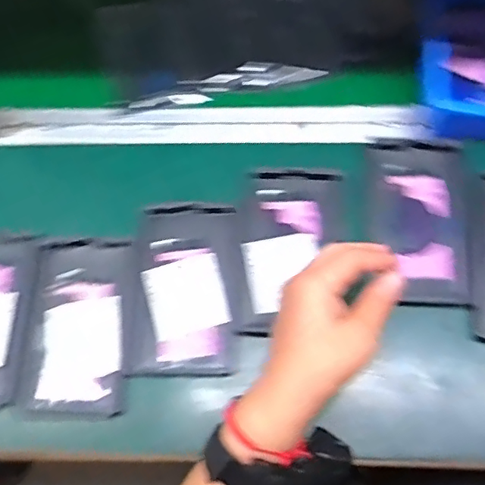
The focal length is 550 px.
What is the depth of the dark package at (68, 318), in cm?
49.4
